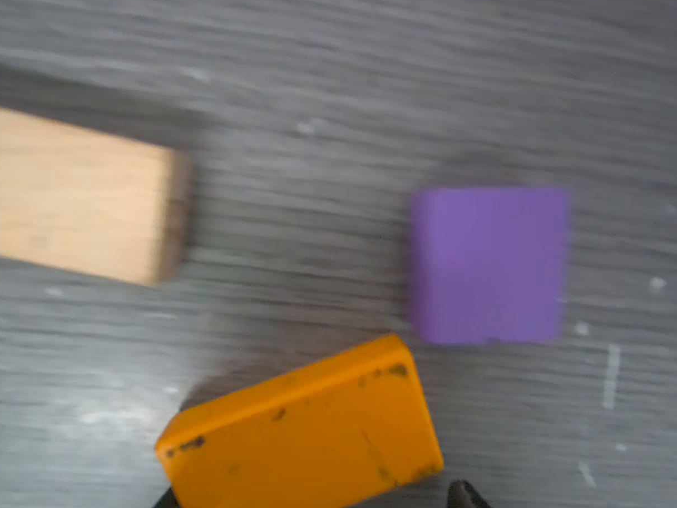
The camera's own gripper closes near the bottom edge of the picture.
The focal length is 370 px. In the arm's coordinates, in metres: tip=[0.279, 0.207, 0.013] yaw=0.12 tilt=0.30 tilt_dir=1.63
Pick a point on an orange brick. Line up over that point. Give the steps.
Orange brick: pixel (298, 444)
Going straight down, the gripper lands at: (330, 486)
Offset right in the image ≈ -0.007 m
Offset up in the image ≈ 0.022 m
Image right, in the arm's axes = (cos(yaw), sin(yaw)) = (cos(0.12), sin(0.12)) = (0.993, 0.120)
Image up, in the arm's axes = (-sin(yaw), cos(yaw)) = (-0.120, 0.993)
Move = offset right × image right + offset up × image up = -0.007 × (0.993, 0.120) + 0.022 × (-0.120, 0.993) = (-0.010, 0.021) m
Target = tip + move = (0.279, 0.207) + (-0.010, 0.021) = (0.269, 0.228) m
Length of the move = √((-0.010)² + 0.021²) = 0.023 m
Lined up to begin with (within 0.02 m)? 0.023 ≥ 0.02, so no
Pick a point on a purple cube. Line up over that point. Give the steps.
Purple cube: pixel (488, 265)
Going straight down, the gripper lands at: (330, 486)
Offset right in the image ≈ 0.032 m
Offset up in the image ≈ 0.057 m
Image right, in the arm's axes = (cos(yaw), sin(yaw)) = (cos(0.12), sin(0.12)) = (0.993, 0.120)
Image up, in the arm's axes = (-sin(yaw), cos(yaw)) = (-0.120, 0.993)
Move = offset right × image right + offset up × image up = 0.032 × (0.993, 0.120) + 0.057 × (-0.120, 0.993) = (0.025, 0.060) m
Target = tip + move = (0.279, 0.207) + (0.025, 0.060) = (0.304, 0.267) m
Length of the move = √(0.025² + 0.060²) = 0.065 m
Lined up to begin with (within 0.02 m)? 0.065 ≥ 0.02, so no
